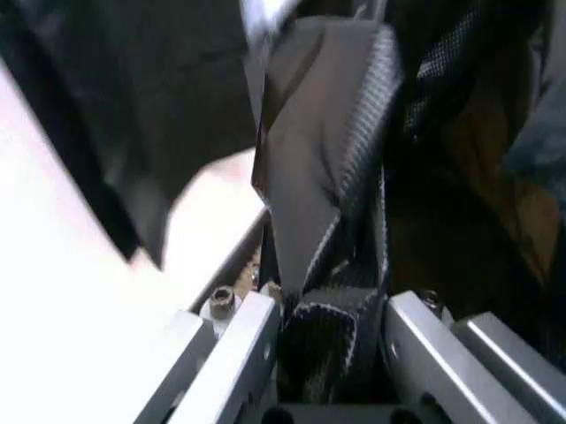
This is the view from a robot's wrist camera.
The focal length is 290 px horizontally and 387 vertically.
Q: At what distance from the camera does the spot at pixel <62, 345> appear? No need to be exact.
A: 32 centimeters.
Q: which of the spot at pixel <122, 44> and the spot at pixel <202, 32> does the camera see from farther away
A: The spot at pixel <202, 32>.
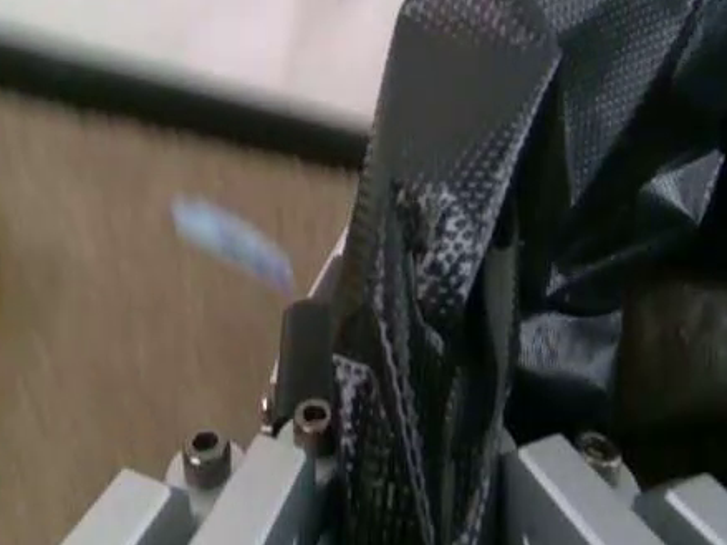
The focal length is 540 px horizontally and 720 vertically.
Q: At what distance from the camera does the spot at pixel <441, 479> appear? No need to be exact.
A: 8 centimeters.
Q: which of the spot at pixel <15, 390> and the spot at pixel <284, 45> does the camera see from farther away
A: The spot at pixel <284, 45>.
